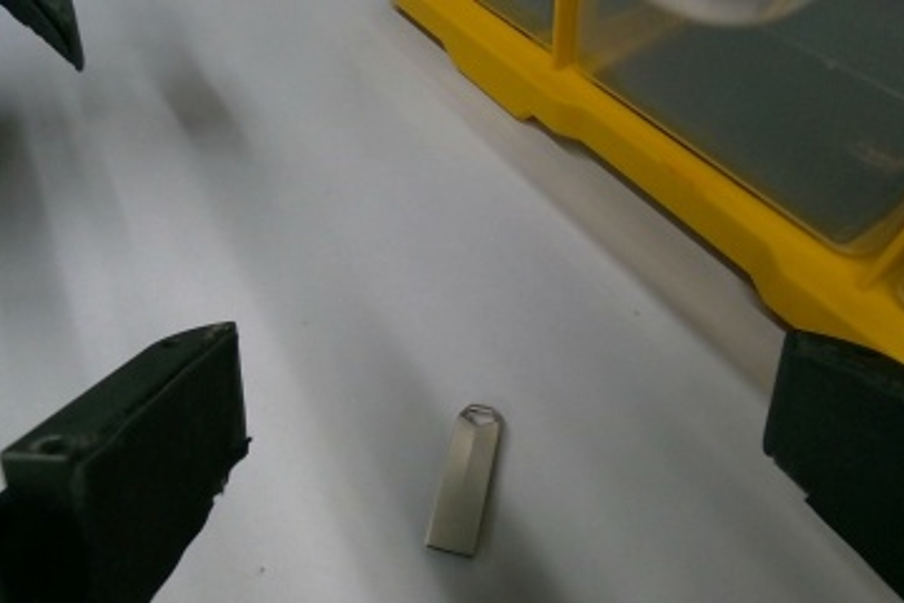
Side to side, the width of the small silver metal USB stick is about 1.3 cm.
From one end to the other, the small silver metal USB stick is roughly 3.9 cm.
